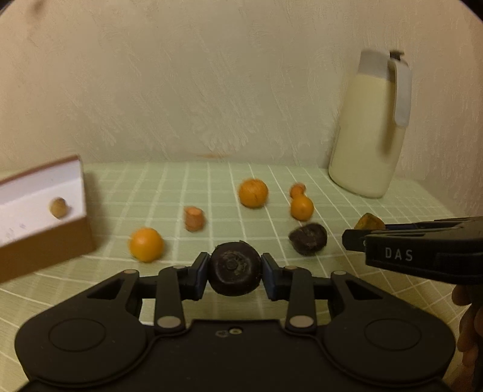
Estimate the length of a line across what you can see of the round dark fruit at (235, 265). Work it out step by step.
Physical size ≈ 3.5 cm
Edge pixels: (235, 241), (235, 296)
Size in the image = 296 − 241 = 55 px
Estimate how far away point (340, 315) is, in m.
0.060
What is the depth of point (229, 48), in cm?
33.4
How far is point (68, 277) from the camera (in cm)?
16.7
